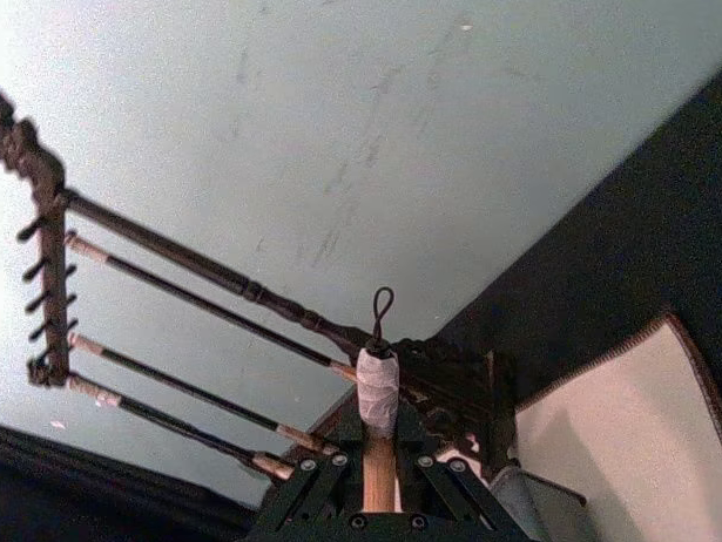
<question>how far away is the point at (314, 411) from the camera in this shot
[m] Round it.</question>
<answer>Roughly 0.71 m.</answer>
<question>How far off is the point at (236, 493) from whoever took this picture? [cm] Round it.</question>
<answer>Roughly 103 cm.</answer>
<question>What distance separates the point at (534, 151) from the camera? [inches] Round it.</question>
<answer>Roughly 14 in.</answer>
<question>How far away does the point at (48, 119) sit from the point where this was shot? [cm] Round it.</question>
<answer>Roughly 42 cm.</answer>
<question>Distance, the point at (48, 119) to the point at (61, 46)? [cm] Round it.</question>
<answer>Roughly 8 cm.</answer>
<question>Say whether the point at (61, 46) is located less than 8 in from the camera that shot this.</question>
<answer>No.</answer>
